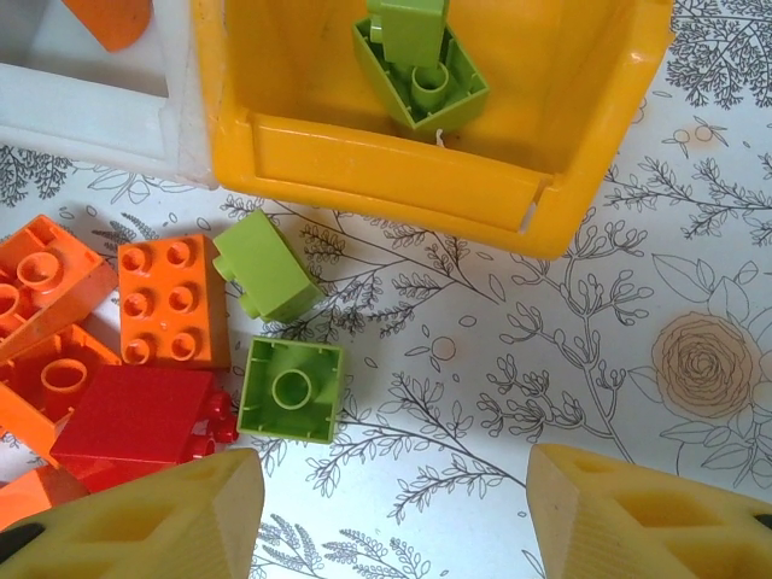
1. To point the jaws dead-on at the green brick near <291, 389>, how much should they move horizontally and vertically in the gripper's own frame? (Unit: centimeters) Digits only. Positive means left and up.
(3.5, -2.8)
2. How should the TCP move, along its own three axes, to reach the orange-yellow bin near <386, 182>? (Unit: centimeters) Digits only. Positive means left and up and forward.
(0.1, 3.9, 8.1)
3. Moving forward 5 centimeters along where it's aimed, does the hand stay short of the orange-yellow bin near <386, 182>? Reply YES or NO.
YES
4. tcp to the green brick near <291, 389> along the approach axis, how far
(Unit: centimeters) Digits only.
6.3
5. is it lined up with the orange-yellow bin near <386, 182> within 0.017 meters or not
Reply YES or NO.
NO
